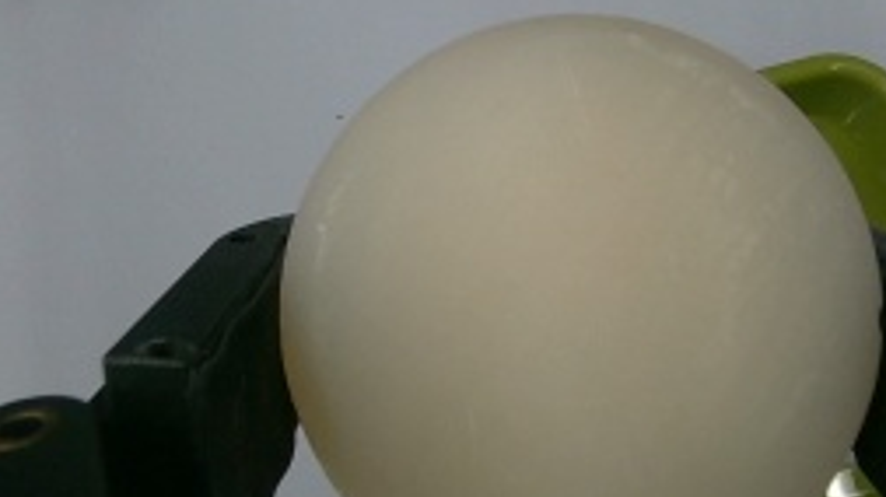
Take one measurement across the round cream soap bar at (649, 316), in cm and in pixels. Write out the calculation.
Actual size ≈ 6.2 cm
Opposite edges: (285, 316), (877, 316)
Size in the image = 877 − 285 = 592 px
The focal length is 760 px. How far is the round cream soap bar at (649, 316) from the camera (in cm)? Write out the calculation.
Depth = focal length × actual size / size in the image = 760 × 6.2 / 592 = 8.0 cm
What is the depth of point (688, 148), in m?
0.07
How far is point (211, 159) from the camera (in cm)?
24.3
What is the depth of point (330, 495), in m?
0.21
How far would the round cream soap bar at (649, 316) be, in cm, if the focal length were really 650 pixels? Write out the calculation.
Depth = focal length × actual size / size in the image = 650 × 6.2 / 592 = 6.8 cm
